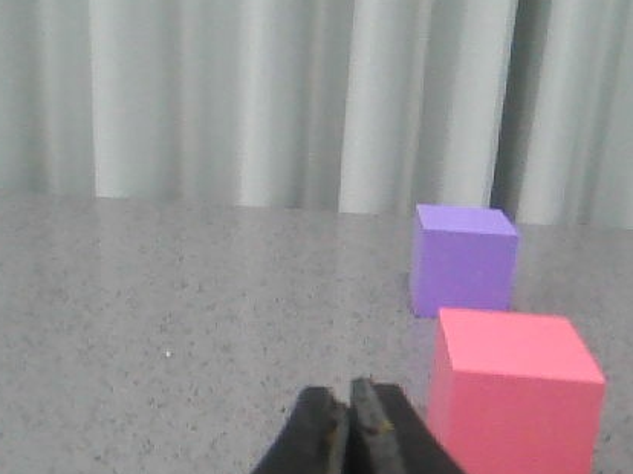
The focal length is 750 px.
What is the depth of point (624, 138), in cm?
72.6
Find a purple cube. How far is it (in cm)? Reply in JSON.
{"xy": [465, 245], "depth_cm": 47.3}
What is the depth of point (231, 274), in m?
0.54
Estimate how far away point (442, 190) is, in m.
0.72
